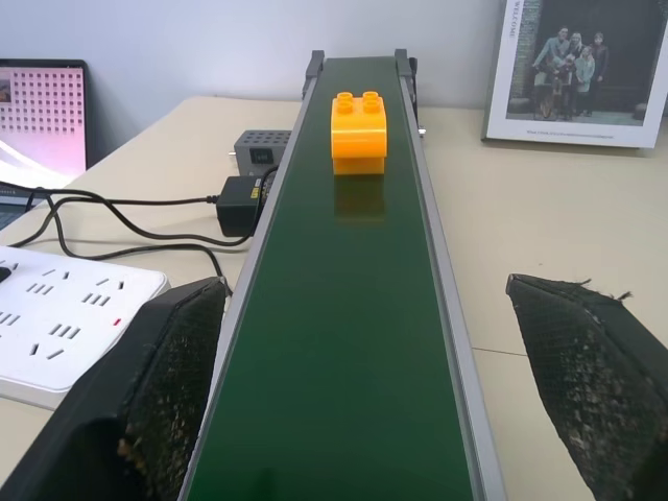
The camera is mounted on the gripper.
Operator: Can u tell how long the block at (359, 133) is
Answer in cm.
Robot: About 5.1 centimeters.
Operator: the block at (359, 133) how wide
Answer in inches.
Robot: My estimate is 1.3 inches.
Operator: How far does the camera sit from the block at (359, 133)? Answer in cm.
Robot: That's 23.8 centimeters.
